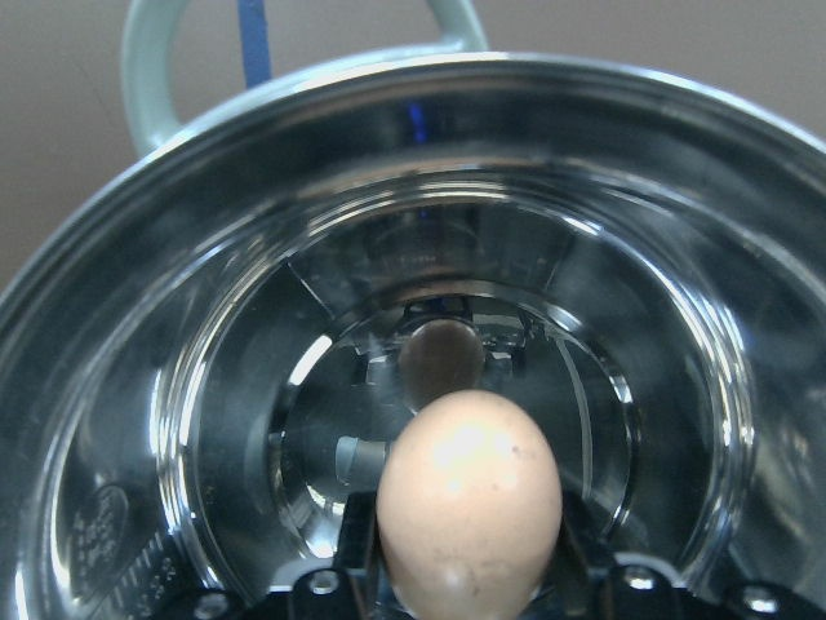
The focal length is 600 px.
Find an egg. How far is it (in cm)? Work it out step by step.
Pixel: (469, 500)
Edge pixels: (377, 505), (560, 505)
Apparent size = 560 - 377 = 183 px
True size ≈ 4.0 cm
Distance = focal length · true size / apparent size = 600 · 4.0 / 183 = 13.1 cm
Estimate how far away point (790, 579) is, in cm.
17.7
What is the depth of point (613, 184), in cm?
12.4
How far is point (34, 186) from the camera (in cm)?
23.6
